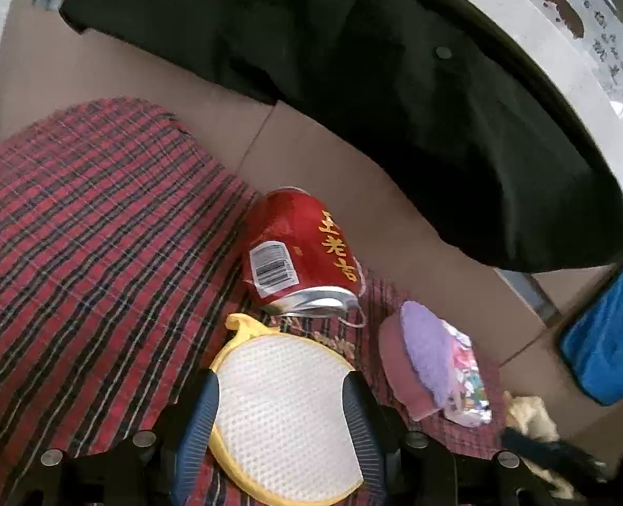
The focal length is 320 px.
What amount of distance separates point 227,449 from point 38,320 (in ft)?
0.382

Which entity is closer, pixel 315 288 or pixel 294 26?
pixel 315 288

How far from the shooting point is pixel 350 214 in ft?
1.107

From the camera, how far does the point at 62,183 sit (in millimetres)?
180

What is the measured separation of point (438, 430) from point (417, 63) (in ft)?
0.997

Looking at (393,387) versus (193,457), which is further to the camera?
(393,387)

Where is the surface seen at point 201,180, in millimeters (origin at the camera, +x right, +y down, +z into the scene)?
(-99, -68, 280)

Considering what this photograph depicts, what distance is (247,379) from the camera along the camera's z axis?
0.153m

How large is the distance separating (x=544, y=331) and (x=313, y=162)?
1.249 feet

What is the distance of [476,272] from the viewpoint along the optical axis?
342 mm

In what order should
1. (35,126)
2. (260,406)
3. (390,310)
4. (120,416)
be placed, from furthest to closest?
(390,310) → (35,126) → (260,406) → (120,416)

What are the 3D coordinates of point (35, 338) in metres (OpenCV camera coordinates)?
(-0.134, 0.038, 0.111)

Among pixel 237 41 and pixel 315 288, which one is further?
pixel 237 41

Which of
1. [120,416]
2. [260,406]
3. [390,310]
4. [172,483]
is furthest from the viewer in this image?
[390,310]

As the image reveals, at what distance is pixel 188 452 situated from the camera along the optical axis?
0.217 ft

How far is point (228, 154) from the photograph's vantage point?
32.5 centimetres

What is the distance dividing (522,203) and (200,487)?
29.9 centimetres

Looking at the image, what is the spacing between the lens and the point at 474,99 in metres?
0.220

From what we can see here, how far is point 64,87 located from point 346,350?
1.528 feet

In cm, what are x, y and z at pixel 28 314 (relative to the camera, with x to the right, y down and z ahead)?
(-14.3, 2.7, 11.5)

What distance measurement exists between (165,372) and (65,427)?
2.39 inches

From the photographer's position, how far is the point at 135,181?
0.743 feet

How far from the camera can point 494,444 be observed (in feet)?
0.858
